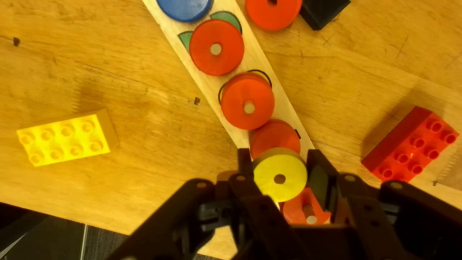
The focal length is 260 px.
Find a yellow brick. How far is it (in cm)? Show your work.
Position in the image: (66, 139)
Opposite edges: (63, 120), (73, 159)
Size in pixels = √((73 - 63)² + (159 - 120)²) = 40 px
Physical size ≈ 3.1 cm
Distance = focal length · physical size / size in pixels = 260 · 3.1 / 40 = 20.1 cm
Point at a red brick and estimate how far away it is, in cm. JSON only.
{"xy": [411, 144], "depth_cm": 20.2}
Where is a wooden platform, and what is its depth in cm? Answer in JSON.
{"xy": [202, 77], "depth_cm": 19.6}
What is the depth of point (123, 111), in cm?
21.4
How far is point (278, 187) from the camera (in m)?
0.163
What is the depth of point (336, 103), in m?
0.213
